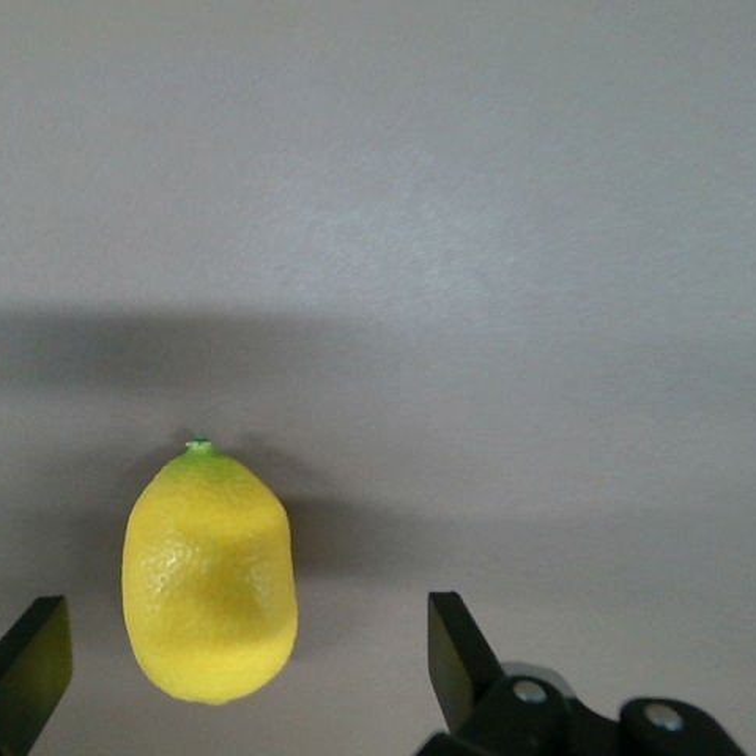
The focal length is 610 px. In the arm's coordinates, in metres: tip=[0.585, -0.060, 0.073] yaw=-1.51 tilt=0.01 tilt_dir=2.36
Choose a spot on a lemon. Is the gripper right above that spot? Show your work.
Lemon: pixel (210, 575)
Going straight down, the gripper lands at: (256, 557)
Offset right in the picture ≈ -0.014 m
Offset up in the picture ≈ -0.003 m
Picture right, in the arm's axes = (cos(yaw), sin(yaw)) = (cos(-1.51), sin(-1.51)) = (0.061, -0.998)
Picture up, in the arm's axes = (-sin(yaw), cos(yaw)) = (0.998, 0.061)
Move = offset right × picture right + offset up × picture up = -0.014 × (0.061, -0.998) + (-0.003) × (0.998, 0.061) = (-0.004, 0.014) m
New position = tip + move = (0.585, -0.060) + (-0.004, 0.014) = (0.581, -0.046) m
Distance to move = √((-0.004)² + 0.014²) = 0.015 m
Lined up (within 0.02 m)? 0.015 < 0.02, so yes
